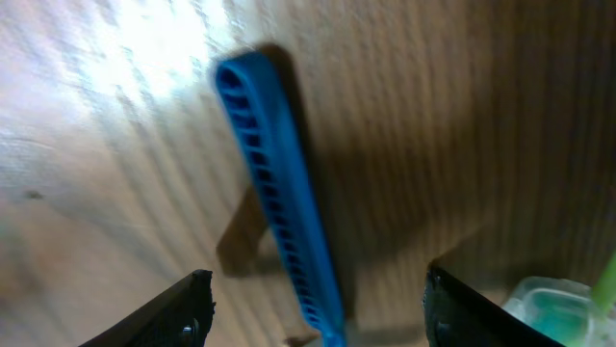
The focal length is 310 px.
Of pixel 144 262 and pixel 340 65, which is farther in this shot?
pixel 144 262

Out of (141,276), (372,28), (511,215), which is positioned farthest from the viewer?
(141,276)

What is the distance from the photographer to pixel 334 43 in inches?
2.54

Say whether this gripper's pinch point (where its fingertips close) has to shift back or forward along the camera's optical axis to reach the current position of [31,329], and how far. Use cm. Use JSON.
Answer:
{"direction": "forward", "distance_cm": 3.3}

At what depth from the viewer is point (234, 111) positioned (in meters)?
0.063

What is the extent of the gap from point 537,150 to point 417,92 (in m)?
0.033

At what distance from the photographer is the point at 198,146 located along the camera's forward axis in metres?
0.079

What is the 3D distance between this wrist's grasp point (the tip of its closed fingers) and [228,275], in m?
0.027

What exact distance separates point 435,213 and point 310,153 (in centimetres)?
3.8

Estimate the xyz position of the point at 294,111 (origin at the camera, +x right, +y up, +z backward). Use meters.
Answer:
(-0.004, 0.014, -0.072)

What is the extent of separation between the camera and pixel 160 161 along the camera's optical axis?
0.269 ft

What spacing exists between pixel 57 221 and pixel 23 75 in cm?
4.6

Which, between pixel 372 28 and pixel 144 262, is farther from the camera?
pixel 144 262

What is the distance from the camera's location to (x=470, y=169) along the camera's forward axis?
0.253 feet

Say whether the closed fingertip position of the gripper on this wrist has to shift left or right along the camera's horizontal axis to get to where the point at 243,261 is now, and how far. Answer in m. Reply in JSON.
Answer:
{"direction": "left", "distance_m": 0.020}

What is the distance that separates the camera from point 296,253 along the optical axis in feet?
0.271

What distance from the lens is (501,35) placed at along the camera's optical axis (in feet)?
0.202

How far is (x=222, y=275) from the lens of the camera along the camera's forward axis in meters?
0.103

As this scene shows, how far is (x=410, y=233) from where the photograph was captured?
0.089 m

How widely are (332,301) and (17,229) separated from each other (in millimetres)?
103

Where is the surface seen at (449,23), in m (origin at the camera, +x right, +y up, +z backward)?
(0.028, 0.030, -0.061)

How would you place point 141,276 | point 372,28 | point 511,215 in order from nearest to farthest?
1. point 372,28
2. point 511,215
3. point 141,276

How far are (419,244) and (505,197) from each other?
2.6 cm

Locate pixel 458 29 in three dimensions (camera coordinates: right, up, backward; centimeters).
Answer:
(3.0, 2.9, -6.2)

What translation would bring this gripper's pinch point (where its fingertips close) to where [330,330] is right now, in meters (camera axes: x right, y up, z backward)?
(0.008, -0.017, -0.007)

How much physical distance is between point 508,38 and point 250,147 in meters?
0.057

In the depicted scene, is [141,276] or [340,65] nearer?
[340,65]
